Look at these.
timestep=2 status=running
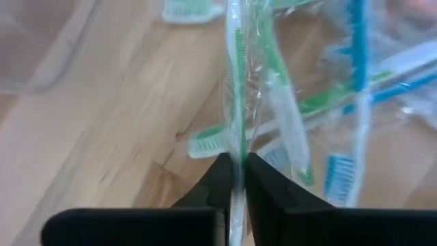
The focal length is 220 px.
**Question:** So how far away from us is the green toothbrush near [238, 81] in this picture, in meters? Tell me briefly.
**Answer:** Close to 0.144 m.

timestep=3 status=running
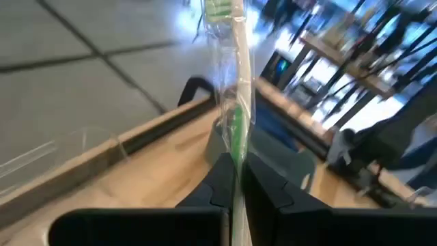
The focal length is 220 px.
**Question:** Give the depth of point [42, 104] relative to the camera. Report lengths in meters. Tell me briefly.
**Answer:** Point [42, 104] sits about 1.360 m away.

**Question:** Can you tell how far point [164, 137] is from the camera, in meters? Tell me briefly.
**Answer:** It's about 0.433 m away.

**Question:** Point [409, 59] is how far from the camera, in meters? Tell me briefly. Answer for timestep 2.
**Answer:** 0.140 m, roughly.

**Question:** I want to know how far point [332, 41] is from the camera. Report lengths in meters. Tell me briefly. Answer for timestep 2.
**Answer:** It's roughly 0.146 m from the lens.

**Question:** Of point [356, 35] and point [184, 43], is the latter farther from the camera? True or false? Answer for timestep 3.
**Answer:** True.

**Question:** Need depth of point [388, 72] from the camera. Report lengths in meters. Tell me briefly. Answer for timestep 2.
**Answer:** Around 0.142 m.

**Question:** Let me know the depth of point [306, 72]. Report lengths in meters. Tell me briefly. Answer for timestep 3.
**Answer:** I'd estimate 2.696 m.

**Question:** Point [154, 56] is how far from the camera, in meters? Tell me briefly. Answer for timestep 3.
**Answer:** That's 2.284 m.

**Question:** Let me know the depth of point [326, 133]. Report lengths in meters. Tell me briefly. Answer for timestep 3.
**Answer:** Its depth is about 0.684 m.

